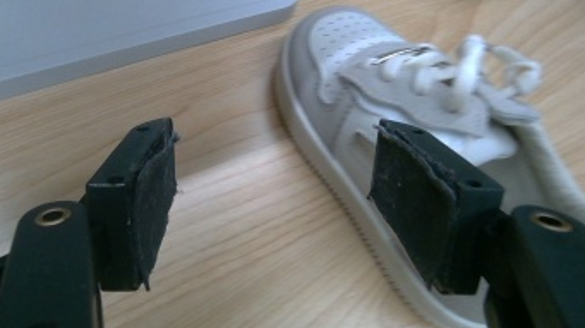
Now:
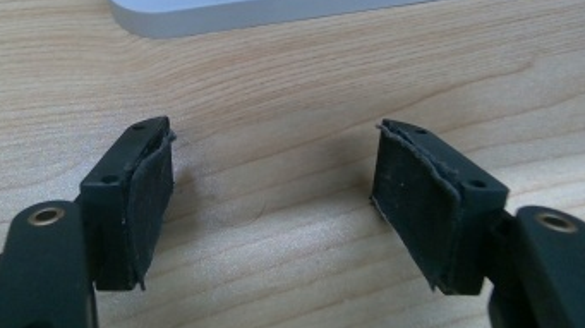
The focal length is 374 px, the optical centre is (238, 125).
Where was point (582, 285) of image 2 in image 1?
on the gripper
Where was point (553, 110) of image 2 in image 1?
[194, 141]
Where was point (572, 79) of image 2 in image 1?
[211, 115]
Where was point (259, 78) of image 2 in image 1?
out of view
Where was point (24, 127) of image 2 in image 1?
out of view
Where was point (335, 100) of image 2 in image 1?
[37, 159]
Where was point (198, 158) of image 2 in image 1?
out of view
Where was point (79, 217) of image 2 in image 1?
on the gripper
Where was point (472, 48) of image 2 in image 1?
[148, 101]
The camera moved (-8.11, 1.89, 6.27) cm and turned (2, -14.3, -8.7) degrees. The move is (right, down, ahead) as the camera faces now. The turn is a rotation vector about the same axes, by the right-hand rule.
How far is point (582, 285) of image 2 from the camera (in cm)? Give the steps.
Same point in image 1: it moves with the camera, so can't triangulate
Depth by eye ≈ 4.9 cm
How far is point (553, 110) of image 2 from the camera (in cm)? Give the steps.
Same point in image 1: (194, 141)
Lens distortion: small
With the camera's turn undone = (194, 141) rotated by (-2, 14.3, 8.7) degrees = (285, 154)
Shift in x = 285 - 553 = -268 px
Pixels from centre = 285 - 238 = 47 px
Depth = (focal length × move right - pixels from centre × move ahead) / shift = (374 × (-8.11) - 47 × 6.27) / (-268) = (-3033.14 - 294.69) / (-268) = -3327.83 / (-268) = 12.4 cm
